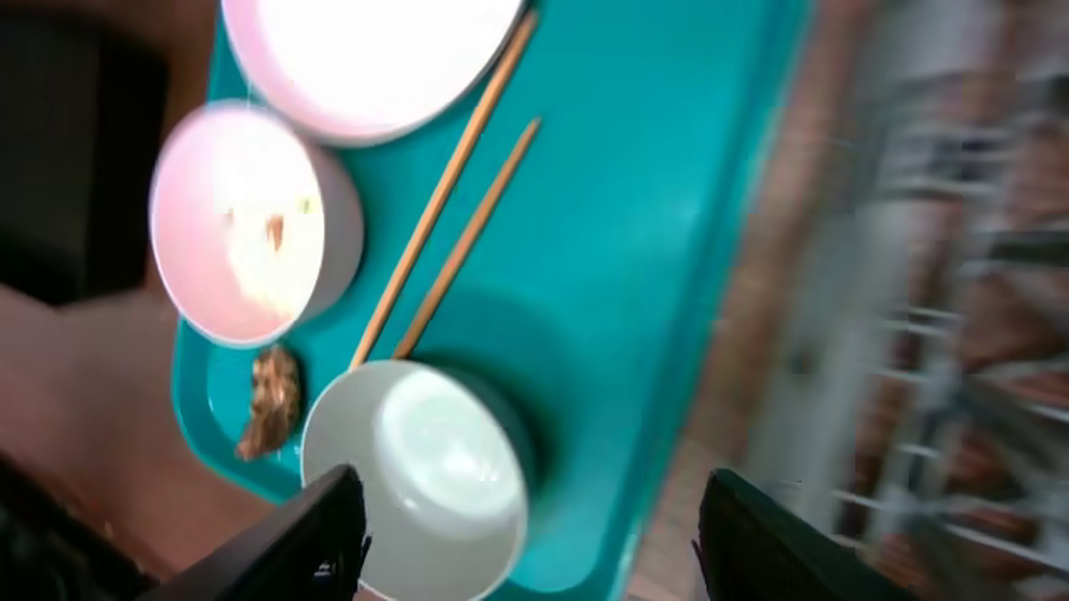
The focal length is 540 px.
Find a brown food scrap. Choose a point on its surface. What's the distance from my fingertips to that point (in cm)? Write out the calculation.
Where the fingertips would meet: pixel (528, 497), depth ≈ 9.5 cm
Brown food scrap: pixel (276, 376), depth ≈ 32.1 cm
Forward = object depth − fingertip depth = 32.1 − 9.5 = 22.6 cm
Right of the fingertips ≈ -15.1 cm
Down from the fingertips ≈ 1.1 cm
Distance = √(forward² + right² + down²) = √(22.6² + (-15.1)² + 1.1²) = 27.2 cm
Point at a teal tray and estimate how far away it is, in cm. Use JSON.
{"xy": [577, 316], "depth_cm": 26.7}
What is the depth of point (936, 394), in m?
0.21
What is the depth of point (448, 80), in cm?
27.3
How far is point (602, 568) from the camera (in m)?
0.27
